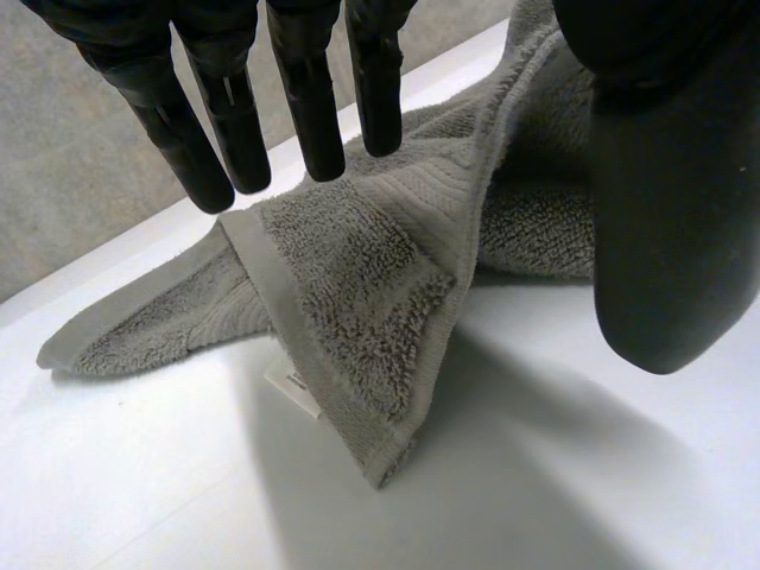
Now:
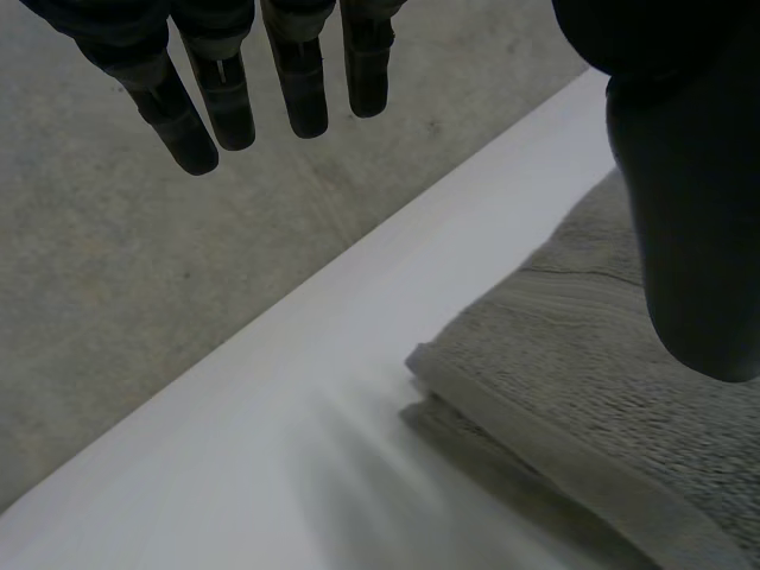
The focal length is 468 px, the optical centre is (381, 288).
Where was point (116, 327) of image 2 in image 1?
[112, 144]
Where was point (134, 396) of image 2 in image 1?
[127, 216]
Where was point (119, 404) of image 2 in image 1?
[111, 222]
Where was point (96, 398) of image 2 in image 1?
[90, 212]
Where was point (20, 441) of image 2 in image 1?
[16, 240]
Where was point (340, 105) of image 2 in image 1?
out of view
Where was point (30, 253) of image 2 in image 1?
[24, 47]
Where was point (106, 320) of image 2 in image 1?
[102, 134]
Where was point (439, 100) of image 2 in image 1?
out of view
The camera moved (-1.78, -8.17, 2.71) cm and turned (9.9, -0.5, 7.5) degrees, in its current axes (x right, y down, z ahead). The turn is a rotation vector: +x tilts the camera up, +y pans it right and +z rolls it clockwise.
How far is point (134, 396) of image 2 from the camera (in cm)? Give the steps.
In image 1: (127, 216)
Lens distortion: small
Corrected for the turn = (127, 216) rotated by (-9.9, 0.5, -7.5) degrees = (132, 330)
Parallax in y = 330 - 396 = -66 px
Pixels from centre = 330 - 288 = 42 px
Depth = (focal length * move down - pixels from centre * move ahead) / parallax = (468 * (-8.17) - 42 * 2.71) / (-66) = (-3823.56 - 113.82) / (-66) = -3937.38 / (-66) = 59.7 cm
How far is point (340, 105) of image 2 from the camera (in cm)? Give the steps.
In image 1: out of view, so can't triangulate
Estimated depth: about 65.0 cm
